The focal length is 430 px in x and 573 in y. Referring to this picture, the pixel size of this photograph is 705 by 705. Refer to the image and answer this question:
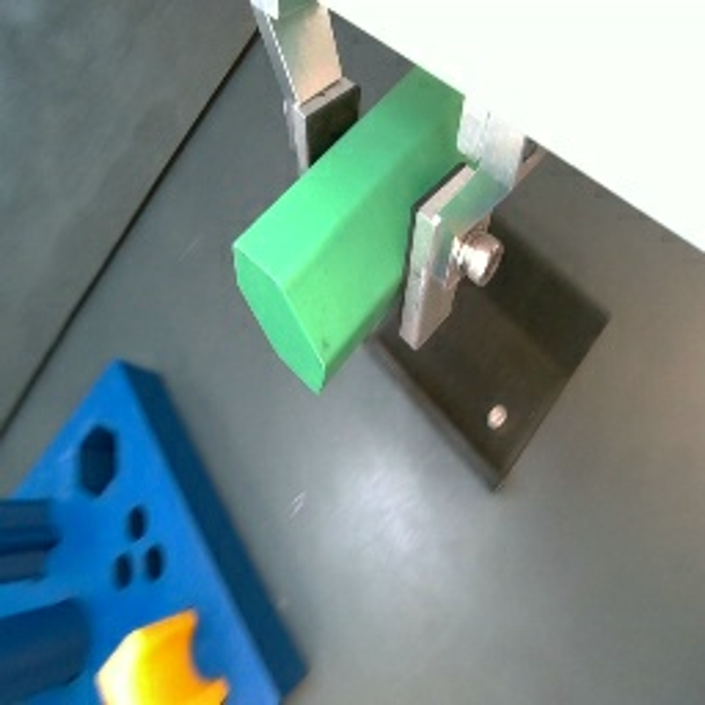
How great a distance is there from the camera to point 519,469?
0.940 feet

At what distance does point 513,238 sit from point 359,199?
0.192m

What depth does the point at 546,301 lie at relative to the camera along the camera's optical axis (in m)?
0.275

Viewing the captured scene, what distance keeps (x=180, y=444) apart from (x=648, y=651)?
33.2 centimetres

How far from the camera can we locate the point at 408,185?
0.126m

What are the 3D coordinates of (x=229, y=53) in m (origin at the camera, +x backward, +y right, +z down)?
(-0.414, -0.110, -0.219)

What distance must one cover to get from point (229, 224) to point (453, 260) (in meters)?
0.318

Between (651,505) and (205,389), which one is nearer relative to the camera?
(651,505)

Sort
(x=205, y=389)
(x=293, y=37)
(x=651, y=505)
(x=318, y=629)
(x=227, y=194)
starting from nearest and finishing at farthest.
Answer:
(x=293, y=37) → (x=651, y=505) → (x=318, y=629) → (x=205, y=389) → (x=227, y=194)

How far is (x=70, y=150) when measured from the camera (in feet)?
1.284

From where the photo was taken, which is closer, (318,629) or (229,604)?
(229,604)

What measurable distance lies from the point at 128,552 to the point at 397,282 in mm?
279

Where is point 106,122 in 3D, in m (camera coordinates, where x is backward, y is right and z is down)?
(-0.395, -0.220, -0.162)

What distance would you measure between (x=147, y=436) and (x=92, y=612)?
0.101 metres

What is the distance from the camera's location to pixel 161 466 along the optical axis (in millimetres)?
312

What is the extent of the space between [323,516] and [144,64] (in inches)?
13.53

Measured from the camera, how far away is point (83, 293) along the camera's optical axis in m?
0.426

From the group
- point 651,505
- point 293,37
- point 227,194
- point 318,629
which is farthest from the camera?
point 227,194

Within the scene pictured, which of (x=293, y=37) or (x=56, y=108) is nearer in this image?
(x=293, y=37)

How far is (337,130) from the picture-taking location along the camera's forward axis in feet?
0.464

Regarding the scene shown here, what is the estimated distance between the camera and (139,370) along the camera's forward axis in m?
0.362

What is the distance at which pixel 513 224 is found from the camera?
1.038 ft

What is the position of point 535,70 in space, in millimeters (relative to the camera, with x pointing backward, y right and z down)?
(-68, 31, -34)
